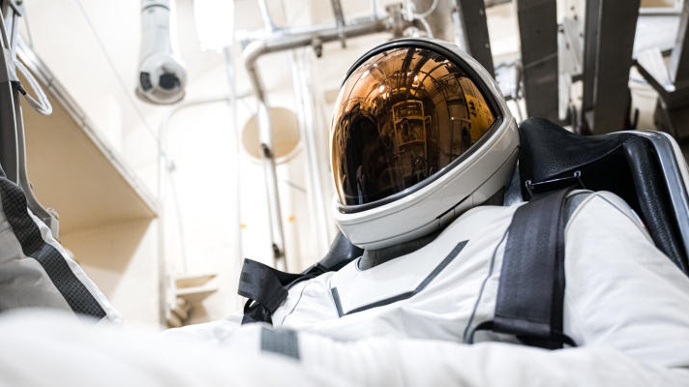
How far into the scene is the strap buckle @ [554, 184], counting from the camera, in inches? 41.0 inches.
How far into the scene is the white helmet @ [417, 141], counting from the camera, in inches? 44.0 inches.
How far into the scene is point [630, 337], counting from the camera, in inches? 30.0 inches.
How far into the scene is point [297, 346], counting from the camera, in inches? 24.4 inches.
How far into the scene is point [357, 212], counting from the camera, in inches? 45.1 inches.
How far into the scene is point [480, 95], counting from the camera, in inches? 45.8 inches.
